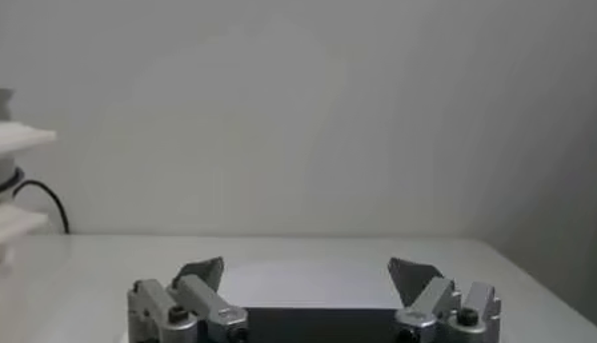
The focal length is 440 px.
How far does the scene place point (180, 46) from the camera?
0.603m

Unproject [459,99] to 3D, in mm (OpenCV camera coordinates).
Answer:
(235, -105, 641)

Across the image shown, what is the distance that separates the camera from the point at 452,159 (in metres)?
0.660

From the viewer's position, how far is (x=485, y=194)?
2.218 ft

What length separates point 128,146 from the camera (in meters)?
0.628

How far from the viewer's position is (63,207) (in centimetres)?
64.1

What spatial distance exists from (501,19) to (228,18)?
15.20 inches

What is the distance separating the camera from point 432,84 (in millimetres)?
634

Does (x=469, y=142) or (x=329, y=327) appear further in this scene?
(x=469, y=142)

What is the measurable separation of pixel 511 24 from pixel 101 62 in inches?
22.96

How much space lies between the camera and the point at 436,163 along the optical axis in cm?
66.0

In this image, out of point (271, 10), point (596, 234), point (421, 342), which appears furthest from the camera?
point (596, 234)

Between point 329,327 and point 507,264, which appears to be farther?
point 507,264

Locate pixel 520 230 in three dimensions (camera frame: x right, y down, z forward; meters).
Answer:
(0.348, 0.092, 0.693)

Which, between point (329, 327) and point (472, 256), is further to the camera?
point (472, 256)

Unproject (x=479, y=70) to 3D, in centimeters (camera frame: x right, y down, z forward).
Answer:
(26.1, -14.7, 63.3)

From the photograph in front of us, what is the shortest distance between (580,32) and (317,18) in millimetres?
381

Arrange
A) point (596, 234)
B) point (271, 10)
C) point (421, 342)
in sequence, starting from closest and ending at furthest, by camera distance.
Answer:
point (421, 342), point (271, 10), point (596, 234)

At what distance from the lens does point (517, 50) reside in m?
0.631

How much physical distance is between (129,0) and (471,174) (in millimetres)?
554

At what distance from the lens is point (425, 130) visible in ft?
2.125

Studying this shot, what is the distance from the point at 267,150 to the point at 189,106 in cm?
12.8

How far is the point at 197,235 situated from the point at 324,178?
0.692 feet
